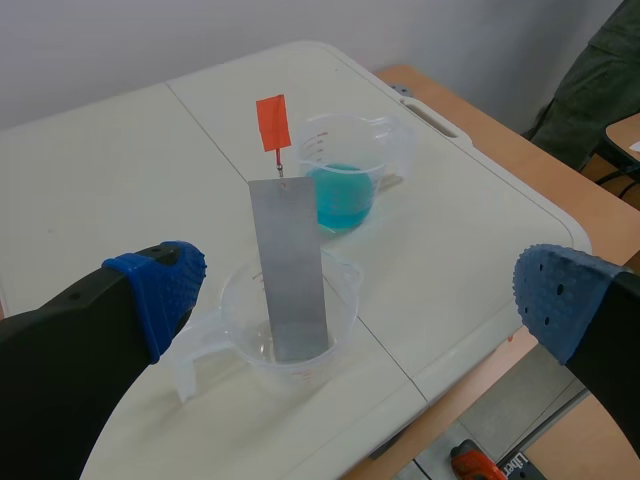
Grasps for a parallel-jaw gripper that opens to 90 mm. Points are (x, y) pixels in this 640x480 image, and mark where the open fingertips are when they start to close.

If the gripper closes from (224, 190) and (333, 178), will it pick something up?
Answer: No

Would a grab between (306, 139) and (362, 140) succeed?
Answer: No

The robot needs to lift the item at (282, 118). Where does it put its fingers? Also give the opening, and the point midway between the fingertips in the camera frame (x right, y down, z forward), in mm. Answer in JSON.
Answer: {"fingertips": [[242, 149], [306, 145]], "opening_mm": 39, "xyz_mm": [-29, -61, 240]}

